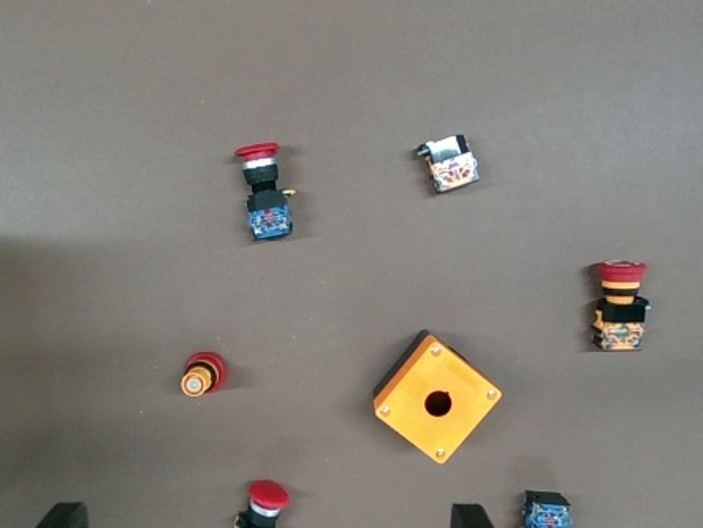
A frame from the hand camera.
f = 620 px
### Can you measure the surface at (469, 178) to the surface at (217, 363) in cm?
About 26.7 cm.

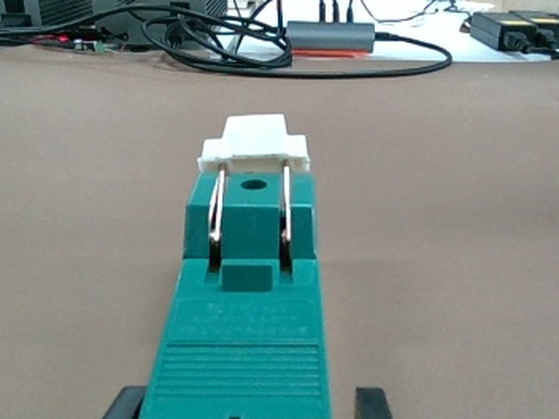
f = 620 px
### Can you measure the surface at (248, 191) to the surface at (434, 346) in cm?
About 8.1 cm.

